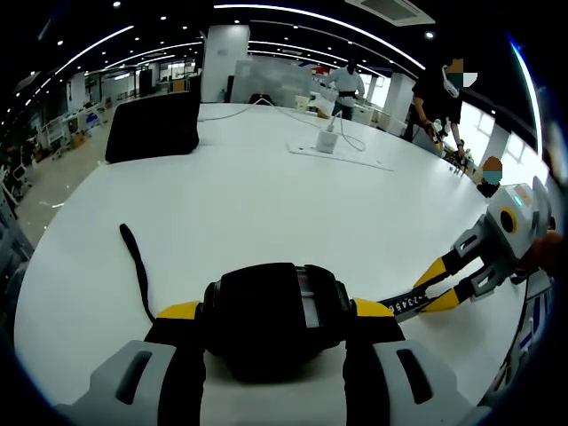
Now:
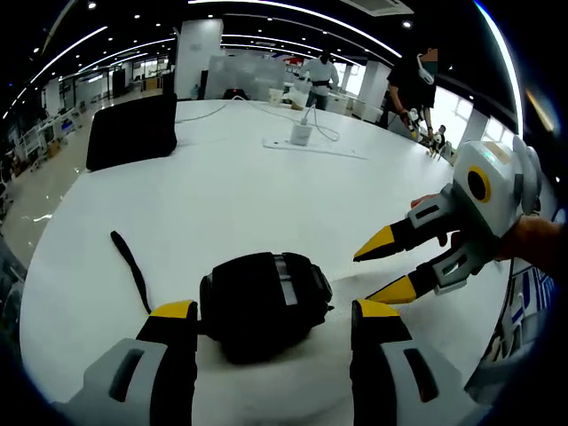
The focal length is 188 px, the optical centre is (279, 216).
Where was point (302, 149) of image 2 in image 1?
[327, 156]
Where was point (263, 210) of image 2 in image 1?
[283, 216]
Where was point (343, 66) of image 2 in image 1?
[369, 77]
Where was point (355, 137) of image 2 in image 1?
[381, 148]
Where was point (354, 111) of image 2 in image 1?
[379, 124]
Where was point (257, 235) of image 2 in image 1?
[275, 242]
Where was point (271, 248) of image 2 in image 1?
[291, 257]
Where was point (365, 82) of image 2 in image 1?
[390, 95]
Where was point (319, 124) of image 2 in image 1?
[345, 133]
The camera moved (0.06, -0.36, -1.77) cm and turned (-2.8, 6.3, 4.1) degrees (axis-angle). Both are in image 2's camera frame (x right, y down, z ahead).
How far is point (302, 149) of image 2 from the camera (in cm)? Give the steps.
Match in image 1: (327, 156)
Lens distortion: small
With the camera's turn undone = (327, 156) rotated by (2.8, -6.3, -4.1) degrees = (301, 145)
Shift in y = 145 - 149 = -4 px, too small to triangulate
Estimated depth: about 43.5 cm
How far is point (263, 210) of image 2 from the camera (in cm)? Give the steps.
Match in image 1: (283, 216)
Lens distortion: small
With the camera's turn undone = (283, 216) rotated by (2.8, -6.3, -4.1) degrees = (262, 207)
Shift in y = 207 - 210 = -3 px, too small to triangulate
Estimated depth: about 25.9 cm
